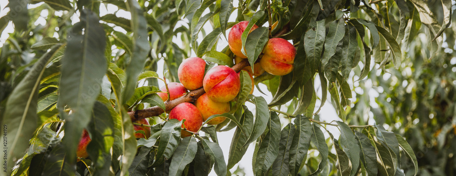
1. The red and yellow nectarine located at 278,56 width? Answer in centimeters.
Around 6.5 cm, I'd say.
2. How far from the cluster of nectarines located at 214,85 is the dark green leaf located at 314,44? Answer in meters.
approx 0.182 m
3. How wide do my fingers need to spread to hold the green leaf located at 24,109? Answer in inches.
roughly 1.2 in
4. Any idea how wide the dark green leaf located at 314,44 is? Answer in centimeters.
Probably around 3.1 cm.
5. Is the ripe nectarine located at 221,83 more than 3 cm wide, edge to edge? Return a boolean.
true
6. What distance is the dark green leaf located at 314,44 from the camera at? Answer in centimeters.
60.3 cm.
